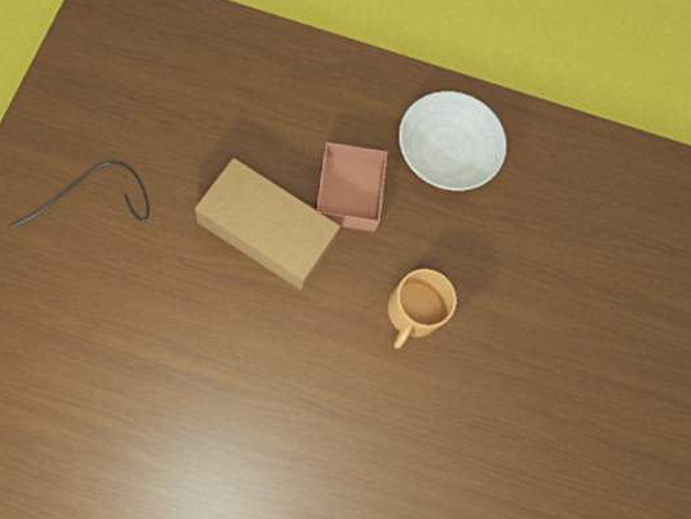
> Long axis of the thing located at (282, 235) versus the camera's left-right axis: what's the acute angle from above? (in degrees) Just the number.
32
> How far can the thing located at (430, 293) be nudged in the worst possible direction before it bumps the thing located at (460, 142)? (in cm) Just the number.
15.4
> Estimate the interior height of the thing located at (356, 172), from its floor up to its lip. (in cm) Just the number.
4.7
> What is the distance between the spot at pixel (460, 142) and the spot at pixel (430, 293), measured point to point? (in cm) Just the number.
28.2
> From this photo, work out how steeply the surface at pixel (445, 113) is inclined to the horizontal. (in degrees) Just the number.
40
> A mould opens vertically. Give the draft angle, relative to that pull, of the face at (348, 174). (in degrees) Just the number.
90
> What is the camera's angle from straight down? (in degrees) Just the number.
17
